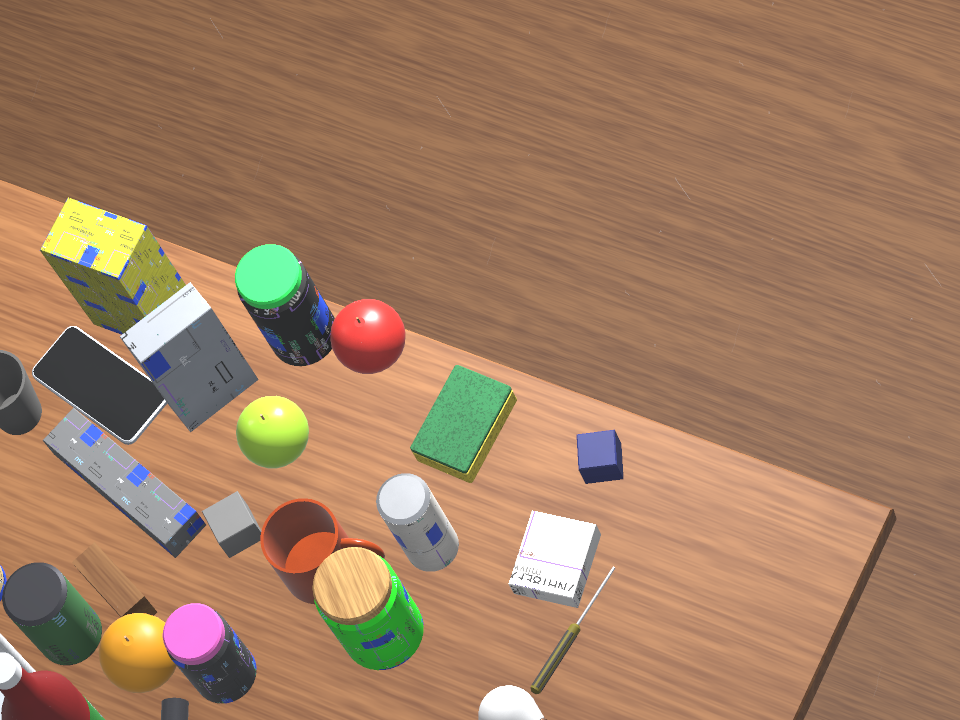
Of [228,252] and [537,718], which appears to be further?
[228,252]

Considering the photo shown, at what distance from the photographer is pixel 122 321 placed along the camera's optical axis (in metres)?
4.048

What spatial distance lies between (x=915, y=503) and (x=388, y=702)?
1.140 m

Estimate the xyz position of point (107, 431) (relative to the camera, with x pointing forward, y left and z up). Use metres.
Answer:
(4.048, 0.379, -0.073)

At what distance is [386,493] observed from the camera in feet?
12.496

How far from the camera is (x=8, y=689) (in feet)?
11.964

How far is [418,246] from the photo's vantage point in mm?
5103

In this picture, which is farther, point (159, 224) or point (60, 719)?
point (159, 224)

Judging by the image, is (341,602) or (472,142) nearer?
(341,602)

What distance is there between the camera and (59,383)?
407.9 centimetres

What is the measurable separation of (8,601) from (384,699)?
0.377m

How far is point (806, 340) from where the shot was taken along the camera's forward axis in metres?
4.932

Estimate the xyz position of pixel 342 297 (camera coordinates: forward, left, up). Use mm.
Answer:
(5097, 176, 80)

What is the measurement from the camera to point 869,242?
4968 millimetres

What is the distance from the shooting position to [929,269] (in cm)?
493.5

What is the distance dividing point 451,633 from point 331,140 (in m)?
1.434

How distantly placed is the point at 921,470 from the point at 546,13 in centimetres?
82.7
